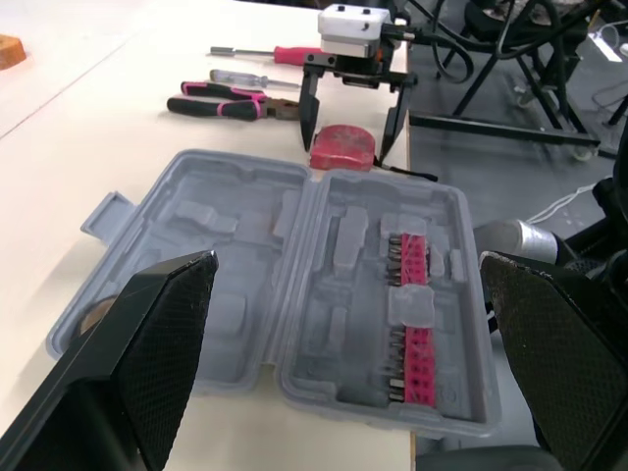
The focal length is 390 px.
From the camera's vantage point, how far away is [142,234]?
0.913ft

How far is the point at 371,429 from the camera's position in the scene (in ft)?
0.672

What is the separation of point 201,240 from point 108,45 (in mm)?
426

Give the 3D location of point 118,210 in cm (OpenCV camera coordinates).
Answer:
(-14.2, -1.7, 27.3)

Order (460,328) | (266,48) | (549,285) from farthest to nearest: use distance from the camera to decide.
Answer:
(266,48), (460,328), (549,285)

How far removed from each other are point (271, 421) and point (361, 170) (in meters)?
0.235

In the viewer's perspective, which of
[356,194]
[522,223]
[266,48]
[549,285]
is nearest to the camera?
[549,285]

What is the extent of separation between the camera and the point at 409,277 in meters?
0.261

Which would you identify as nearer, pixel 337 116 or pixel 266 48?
pixel 337 116

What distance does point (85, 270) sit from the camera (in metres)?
0.264

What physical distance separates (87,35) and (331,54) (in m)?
0.432

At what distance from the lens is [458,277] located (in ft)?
0.878

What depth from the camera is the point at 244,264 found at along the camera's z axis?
0.271 meters

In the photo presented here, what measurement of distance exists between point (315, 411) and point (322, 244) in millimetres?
115

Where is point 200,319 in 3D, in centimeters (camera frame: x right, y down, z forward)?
(-2.6, 2.0, 8.7)

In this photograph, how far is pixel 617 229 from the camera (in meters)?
0.486

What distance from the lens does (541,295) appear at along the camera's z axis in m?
0.076

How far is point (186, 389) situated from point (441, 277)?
0.723 ft

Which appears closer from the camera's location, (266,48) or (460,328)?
(460,328)

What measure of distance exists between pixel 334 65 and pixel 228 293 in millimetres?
224

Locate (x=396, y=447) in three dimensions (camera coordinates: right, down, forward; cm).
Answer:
(4.3, 11.3, 20.0)

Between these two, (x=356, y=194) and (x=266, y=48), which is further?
(x=266, y=48)

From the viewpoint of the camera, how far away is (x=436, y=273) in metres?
0.268
